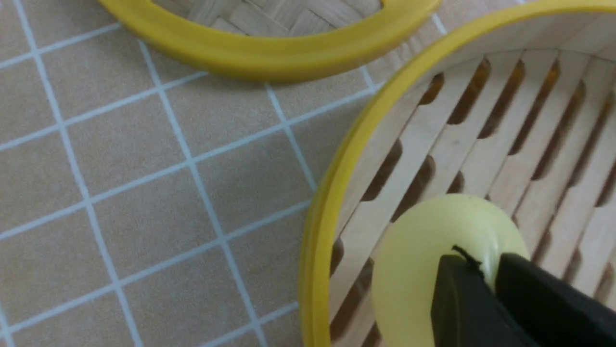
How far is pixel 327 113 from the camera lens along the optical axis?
21.4cm

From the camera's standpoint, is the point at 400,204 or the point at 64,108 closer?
the point at 400,204

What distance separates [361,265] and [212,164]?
8.4 centimetres

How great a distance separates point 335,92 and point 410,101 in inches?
1.63

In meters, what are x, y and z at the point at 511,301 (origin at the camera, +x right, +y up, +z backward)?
(0.046, -0.028, -0.101)

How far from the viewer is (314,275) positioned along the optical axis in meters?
0.135

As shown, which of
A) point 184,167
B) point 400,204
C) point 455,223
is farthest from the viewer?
point 184,167

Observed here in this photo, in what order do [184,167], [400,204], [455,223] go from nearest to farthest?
[455,223]
[400,204]
[184,167]

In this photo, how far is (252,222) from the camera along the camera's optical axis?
0.656 feet

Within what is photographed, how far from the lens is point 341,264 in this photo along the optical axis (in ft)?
0.567

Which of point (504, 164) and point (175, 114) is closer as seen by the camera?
point (504, 164)

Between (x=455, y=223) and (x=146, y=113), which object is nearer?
(x=455, y=223)

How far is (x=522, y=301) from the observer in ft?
0.318

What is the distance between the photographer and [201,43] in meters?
0.201

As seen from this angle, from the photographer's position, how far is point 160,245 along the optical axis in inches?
7.67

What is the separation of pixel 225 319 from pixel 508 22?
0.545ft

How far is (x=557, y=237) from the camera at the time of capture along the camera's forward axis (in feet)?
0.600

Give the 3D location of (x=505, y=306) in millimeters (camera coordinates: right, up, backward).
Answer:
(46, -30, -103)

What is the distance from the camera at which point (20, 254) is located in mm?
190

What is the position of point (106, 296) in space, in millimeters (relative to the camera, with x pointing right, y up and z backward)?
(-88, -50, -188)

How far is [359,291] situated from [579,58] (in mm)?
144

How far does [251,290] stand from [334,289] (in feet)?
0.138

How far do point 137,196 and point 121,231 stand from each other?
0.055 ft
